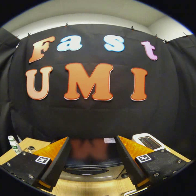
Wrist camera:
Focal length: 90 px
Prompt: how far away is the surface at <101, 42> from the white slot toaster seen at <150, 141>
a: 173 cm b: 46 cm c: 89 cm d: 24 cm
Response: c: 89 cm

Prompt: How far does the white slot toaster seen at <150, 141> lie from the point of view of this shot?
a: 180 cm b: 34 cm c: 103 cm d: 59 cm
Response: b: 34 cm

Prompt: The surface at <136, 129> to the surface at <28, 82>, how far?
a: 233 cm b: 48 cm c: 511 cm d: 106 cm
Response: d: 106 cm

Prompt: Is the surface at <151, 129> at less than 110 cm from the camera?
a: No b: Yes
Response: b: Yes

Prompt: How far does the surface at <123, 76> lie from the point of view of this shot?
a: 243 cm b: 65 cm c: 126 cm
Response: b: 65 cm

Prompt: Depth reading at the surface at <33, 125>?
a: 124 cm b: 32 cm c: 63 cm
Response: c: 63 cm

